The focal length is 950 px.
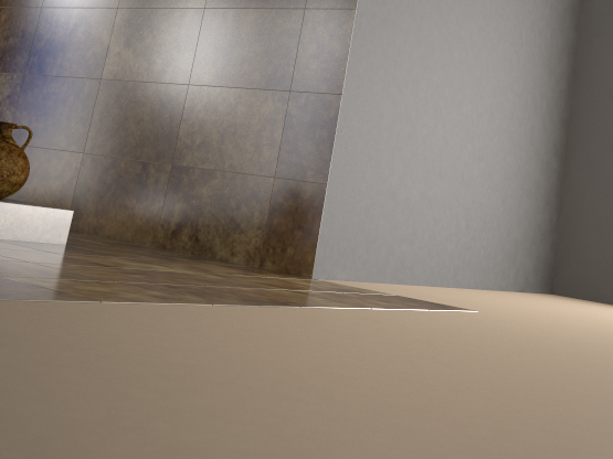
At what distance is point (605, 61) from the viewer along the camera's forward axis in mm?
5578

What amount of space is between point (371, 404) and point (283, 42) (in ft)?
9.41

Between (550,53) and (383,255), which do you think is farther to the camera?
(550,53)

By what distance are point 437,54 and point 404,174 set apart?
0.59 meters

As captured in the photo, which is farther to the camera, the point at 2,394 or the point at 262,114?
the point at 262,114

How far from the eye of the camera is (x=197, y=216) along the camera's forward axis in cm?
425

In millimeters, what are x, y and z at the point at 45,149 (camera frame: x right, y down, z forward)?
(-1271, -401, 4900)

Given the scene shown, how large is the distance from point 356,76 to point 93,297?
200 centimetres

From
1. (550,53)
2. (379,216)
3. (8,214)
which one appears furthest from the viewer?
(550,53)

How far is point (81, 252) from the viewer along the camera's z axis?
3.45m

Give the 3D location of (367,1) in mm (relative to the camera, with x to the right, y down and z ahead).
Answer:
(242, -924, 3901)

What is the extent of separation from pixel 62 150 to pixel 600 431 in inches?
150

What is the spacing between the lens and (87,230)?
183 inches

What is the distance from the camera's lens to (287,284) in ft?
11.1

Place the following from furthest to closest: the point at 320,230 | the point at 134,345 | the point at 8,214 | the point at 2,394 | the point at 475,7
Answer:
the point at 475,7
the point at 320,230
the point at 8,214
the point at 134,345
the point at 2,394

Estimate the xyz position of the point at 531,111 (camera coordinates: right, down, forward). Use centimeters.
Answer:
(125, -62, 527)

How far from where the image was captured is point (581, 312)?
14.1 ft

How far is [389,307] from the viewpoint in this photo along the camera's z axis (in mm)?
3032

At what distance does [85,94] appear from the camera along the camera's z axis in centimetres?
478

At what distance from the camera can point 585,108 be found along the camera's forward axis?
18.5 ft

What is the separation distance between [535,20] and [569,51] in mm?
529

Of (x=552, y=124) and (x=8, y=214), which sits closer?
(x=8, y=214)

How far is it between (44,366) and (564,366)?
1211mm
